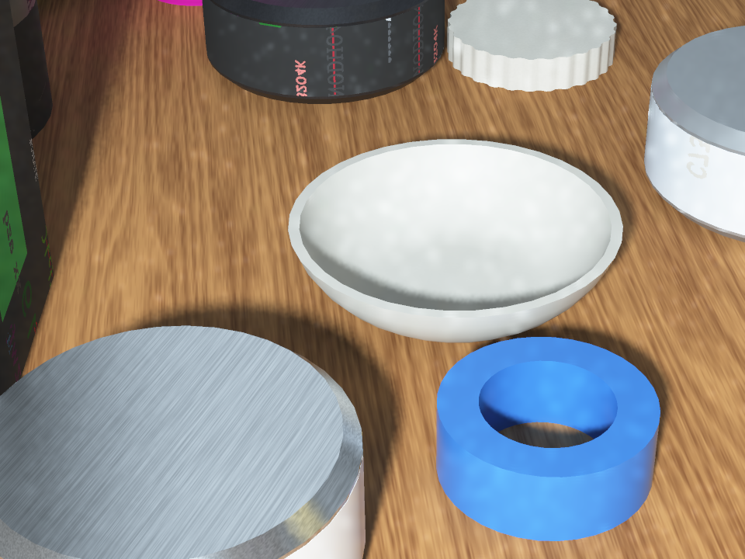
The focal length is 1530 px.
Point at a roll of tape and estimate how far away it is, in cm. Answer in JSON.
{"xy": [539, 476], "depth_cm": 33.2}
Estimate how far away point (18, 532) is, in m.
0.298
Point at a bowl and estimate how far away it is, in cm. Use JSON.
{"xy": [455, 237], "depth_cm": 44.0}
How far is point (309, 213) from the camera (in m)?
0.420
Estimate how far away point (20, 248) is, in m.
0.395
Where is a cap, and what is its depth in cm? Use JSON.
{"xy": [531, 43], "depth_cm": 52.6}
